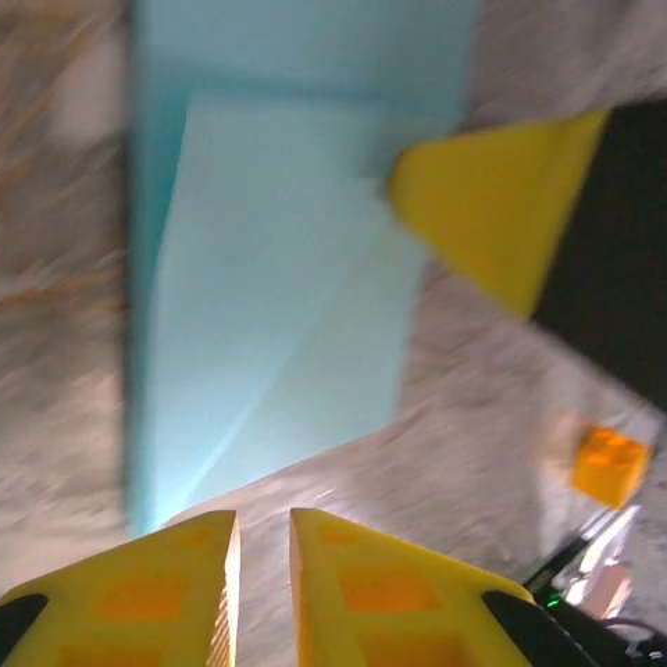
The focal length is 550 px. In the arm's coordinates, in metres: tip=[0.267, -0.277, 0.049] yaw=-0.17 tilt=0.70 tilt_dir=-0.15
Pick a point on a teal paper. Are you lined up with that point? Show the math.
Teal paper: pixel (335, 70)
Spot straight below the gripper: (149, 438)
Error right in the image ≈ 0.050 m
Error up in the image ≈ 0.073 m
Image right, in the arm's axes = (cos(yaw), sin(yaw)) = (cos(-0.17), sin(-0.17)) = (0.986, -0.169)
Image up, in the arm's axes = (-sin(yaw), cos(yaw)) = (0.169, 0.986)
Move = error right × image right + error up × image up = 0.050 × (0.986, -0.169) + 0.073 × (0.169, 0.986) = (0.062, 0.064) m
New position = tip + move = (0.267, -0.277) + (0.062, 0.064) = (0.329, -0.213) m
Length of the move = √(0.062² + 0.064²) = 0.089 m
Lined up (within 0.02 m)? 0.089 ≥ 0.02, so no
